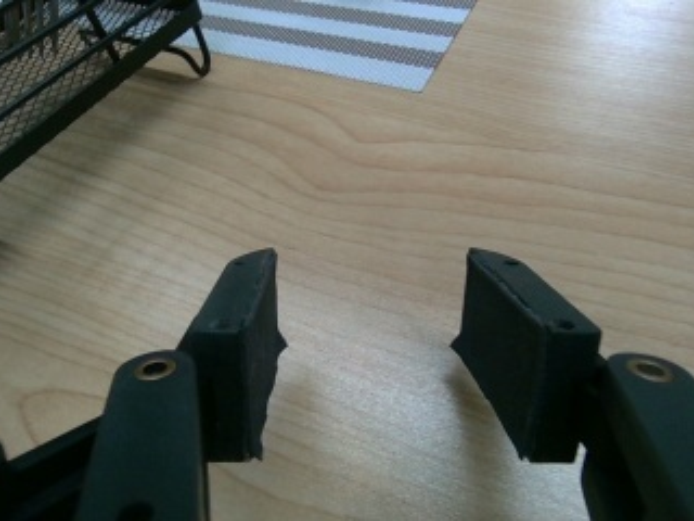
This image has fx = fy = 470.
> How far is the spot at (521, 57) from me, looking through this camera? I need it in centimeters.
18.4 cm
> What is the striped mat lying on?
A light wooden tabletop
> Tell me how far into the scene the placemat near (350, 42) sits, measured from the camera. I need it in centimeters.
20.0 cm
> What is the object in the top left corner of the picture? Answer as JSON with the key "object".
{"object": "black wire mesh rack"}
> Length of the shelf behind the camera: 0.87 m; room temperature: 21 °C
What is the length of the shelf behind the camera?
0.87 m
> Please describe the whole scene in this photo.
Two black gripper fingers reach in from the bottom of the view, with an empty gap between them, over a light wood-grain surface. Part of a black wire mesh rack shows in the top left corner, and a mat with white and grey-brown stripes lies near the top.
